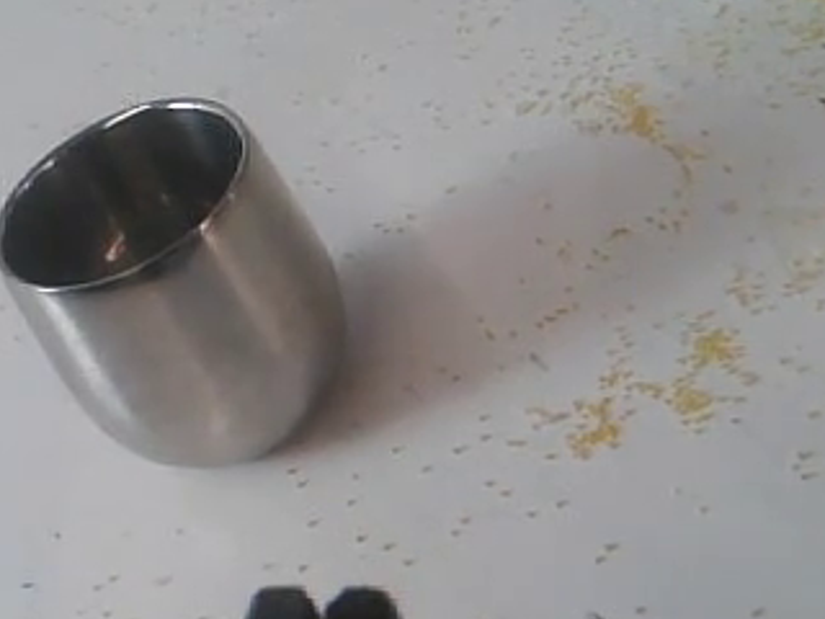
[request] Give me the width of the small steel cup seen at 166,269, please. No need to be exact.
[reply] 68 mm
